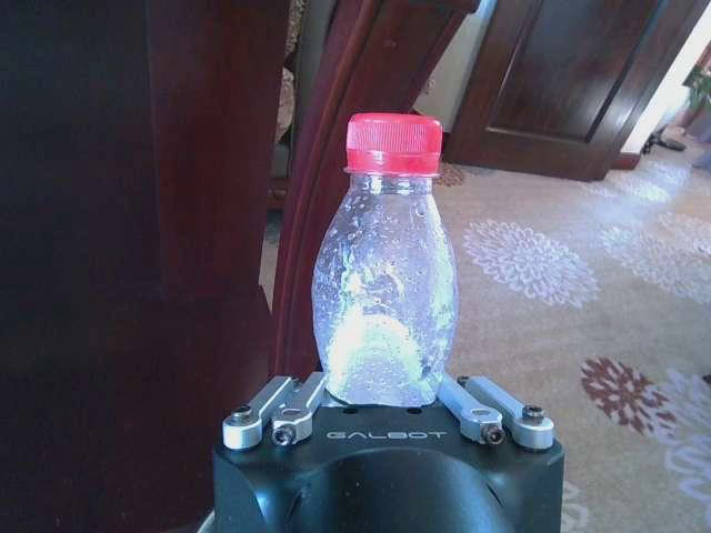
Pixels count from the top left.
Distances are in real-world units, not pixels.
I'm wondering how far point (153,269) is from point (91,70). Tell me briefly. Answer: approx 32.7 centimeters
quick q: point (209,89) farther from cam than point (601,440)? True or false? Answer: false
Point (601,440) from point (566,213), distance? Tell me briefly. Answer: Just about 105.9 centimeters.
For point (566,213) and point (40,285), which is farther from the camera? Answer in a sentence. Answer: Point (566,213) lies farther out.
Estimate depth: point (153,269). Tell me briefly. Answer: Around 76.1 centimeters.
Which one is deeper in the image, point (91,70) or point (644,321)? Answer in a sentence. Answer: The more distant is point (644,321).
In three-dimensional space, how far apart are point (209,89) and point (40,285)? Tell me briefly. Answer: ~42.6 centimeters
